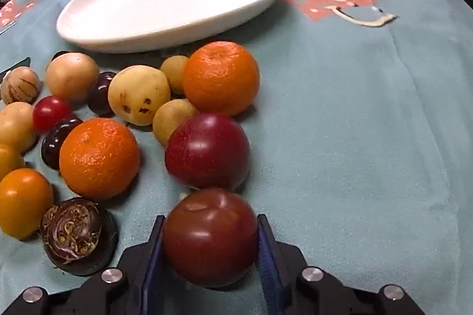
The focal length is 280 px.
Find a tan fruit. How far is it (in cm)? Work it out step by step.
Pixel: (175, 112)
Endpoints: (154, 135), (188, 100)
Span in pixels = sqrt((188 - 154)^2 + (135 - 100)^2) = 49 px
Actual span ≈ 2.7 cm
Distance from the camera = focal length * actual span / span in pixels = 280 * 2.7 / 49 = 15.4 cm
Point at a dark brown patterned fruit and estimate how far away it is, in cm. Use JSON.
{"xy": [78, 232], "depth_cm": 11.7}
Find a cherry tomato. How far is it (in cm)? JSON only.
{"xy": [50, 110], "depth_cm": 16.7}
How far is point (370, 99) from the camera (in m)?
0.163
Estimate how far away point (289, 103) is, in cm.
17.1
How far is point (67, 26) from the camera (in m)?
0.245
